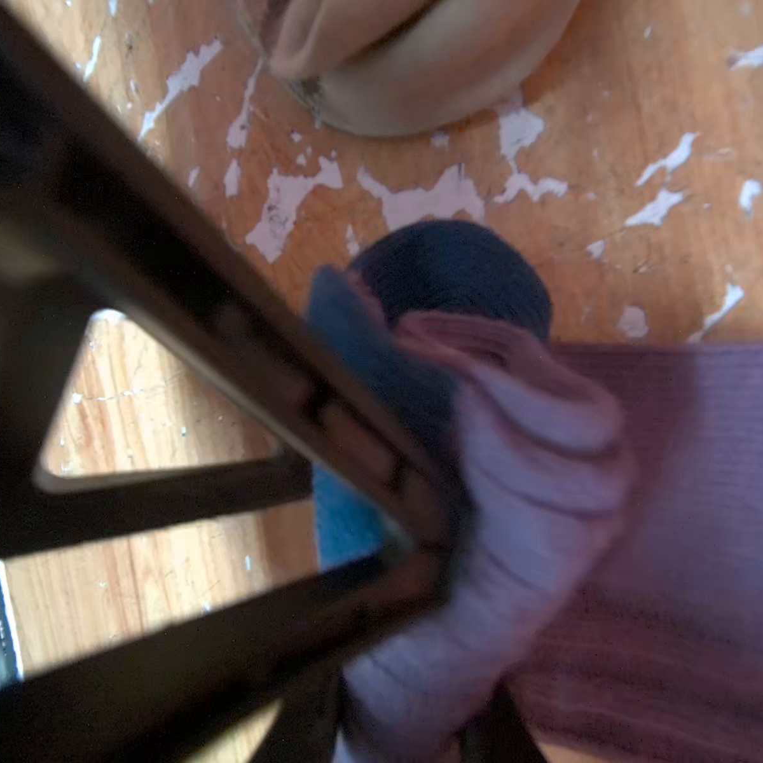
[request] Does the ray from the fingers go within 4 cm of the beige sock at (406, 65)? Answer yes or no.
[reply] no
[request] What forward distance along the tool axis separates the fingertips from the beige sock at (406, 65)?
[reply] 4 cm
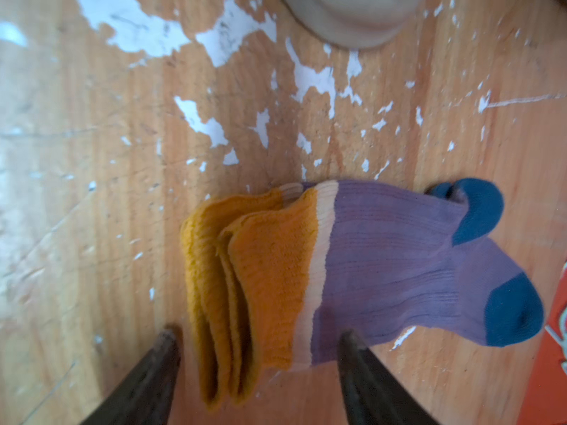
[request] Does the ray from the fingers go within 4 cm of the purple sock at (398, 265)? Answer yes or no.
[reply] no
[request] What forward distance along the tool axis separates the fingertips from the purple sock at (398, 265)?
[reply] 5 cm
